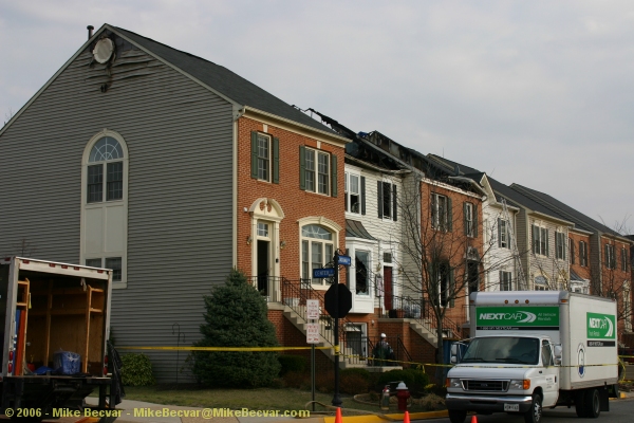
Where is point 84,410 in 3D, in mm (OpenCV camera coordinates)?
(-4087, 3494, 15109)

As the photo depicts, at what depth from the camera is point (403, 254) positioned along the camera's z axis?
3584 centimetres

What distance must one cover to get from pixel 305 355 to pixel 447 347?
6342 millimetres

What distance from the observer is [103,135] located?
94.2 feet

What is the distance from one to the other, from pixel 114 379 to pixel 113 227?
1333 centimetres

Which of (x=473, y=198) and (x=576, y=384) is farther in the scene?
(x=473, y=198)

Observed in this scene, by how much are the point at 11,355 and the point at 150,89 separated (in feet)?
52.5

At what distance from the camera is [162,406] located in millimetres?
18453

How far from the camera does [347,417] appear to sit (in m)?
17.4

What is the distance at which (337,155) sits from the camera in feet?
101

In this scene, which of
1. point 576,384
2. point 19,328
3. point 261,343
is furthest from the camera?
point 261,343

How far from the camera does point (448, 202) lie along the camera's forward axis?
36344mm

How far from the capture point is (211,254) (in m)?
26.1

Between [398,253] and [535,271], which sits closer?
[398,253]

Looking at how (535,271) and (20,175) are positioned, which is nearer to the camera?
(20,175)

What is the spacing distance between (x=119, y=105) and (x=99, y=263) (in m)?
5.29

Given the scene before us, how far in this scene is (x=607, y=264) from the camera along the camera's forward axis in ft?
170

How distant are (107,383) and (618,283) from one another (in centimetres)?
4359

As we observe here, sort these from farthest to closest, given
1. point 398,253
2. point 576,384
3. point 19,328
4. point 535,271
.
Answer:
point 535,271 → point 398,253 → point 576,384 → point 19,328

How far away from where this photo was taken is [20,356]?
539 inches

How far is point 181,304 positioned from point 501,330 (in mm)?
11099

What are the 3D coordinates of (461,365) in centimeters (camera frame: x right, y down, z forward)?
(296, 315, 1767)

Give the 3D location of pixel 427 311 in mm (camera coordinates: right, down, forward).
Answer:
(4315, 3902, 33656)
